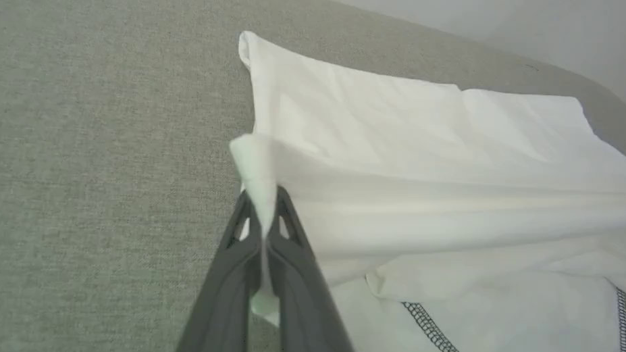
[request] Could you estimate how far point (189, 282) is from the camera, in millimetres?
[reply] 145 mm
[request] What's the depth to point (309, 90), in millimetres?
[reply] 225 mm
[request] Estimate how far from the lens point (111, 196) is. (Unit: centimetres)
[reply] 14.9 cm
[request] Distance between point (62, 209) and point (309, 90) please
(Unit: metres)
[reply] 0.159 m
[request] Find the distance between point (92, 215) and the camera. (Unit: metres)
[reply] 0.142 m
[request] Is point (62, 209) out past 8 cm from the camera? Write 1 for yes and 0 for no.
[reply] 1
